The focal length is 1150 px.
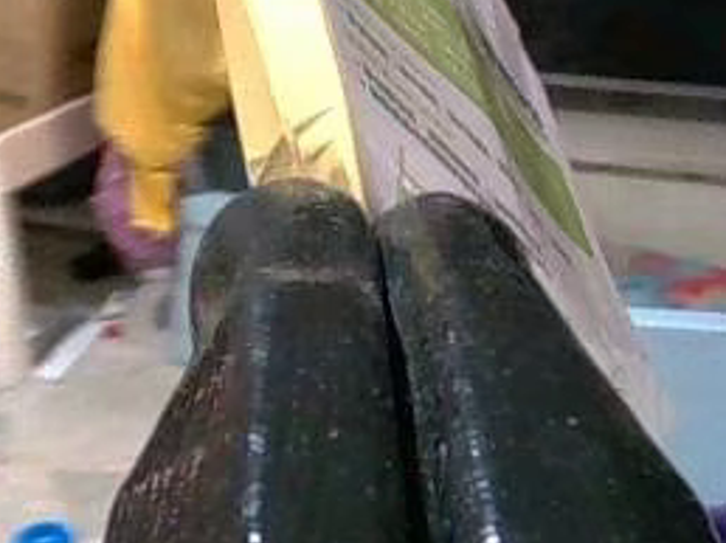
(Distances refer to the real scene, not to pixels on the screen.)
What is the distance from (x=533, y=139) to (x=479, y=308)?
99mm

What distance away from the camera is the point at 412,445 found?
2.74 inches

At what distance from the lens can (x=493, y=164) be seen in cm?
14.0

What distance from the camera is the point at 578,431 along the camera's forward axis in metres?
0.07

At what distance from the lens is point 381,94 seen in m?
0.11

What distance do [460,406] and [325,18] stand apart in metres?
0.06

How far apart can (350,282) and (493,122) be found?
0.251ft

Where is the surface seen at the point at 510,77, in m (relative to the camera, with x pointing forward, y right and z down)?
(0.175, 0.022, -0.030)

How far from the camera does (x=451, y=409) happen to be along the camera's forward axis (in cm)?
6.7

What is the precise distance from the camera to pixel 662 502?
6.6 centimetres

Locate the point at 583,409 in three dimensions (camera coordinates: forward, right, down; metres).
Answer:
(0.067, 0.012, 0.008)

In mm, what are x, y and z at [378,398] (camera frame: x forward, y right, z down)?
(69, 1, 7)

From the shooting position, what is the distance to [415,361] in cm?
7.2

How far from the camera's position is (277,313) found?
72 mm

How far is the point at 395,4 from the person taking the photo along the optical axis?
0.13 m
